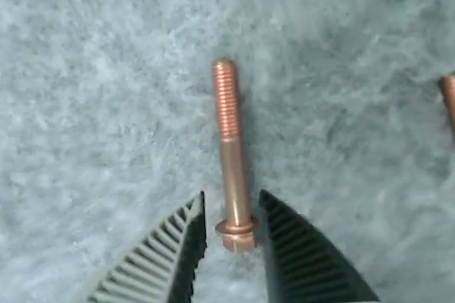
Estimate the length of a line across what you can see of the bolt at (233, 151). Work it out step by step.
Actual size ≈ 7.0 cm
Endpoints: (231, 60), (236, 250)
Size in pixels = √((236 - 231)² + (250 - 60)²) = 190 px
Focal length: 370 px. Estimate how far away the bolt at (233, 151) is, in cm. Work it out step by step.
Depth = focal length × actual size / size in pixels = 370 × 7.0 / 190 = 13.6 cm
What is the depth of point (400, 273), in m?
0.15
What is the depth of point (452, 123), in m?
0.14
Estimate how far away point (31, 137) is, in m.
0.15
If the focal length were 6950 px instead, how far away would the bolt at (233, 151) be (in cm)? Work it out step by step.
Depth = focal length × actual size / size in pixels = 6950 × 7.0 / 190 = 256.1 cm
